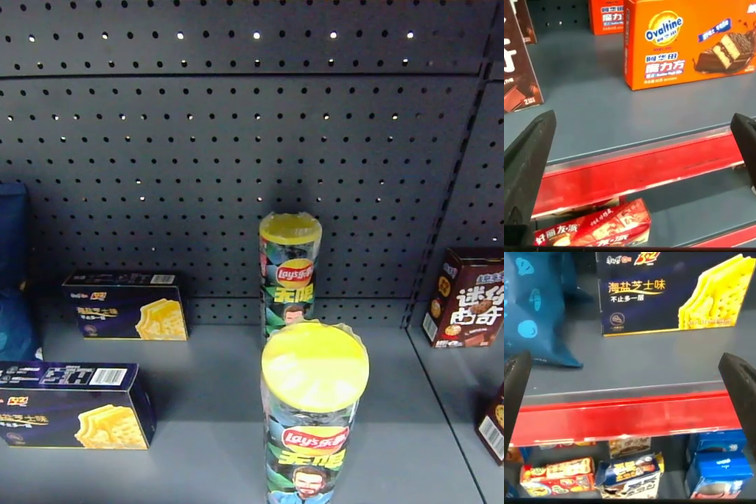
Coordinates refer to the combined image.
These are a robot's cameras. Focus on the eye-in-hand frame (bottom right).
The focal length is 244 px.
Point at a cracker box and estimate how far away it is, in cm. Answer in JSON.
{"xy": [676, 285], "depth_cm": 25.8}
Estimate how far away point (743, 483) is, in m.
0.49
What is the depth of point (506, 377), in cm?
10.1
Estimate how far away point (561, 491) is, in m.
0.57
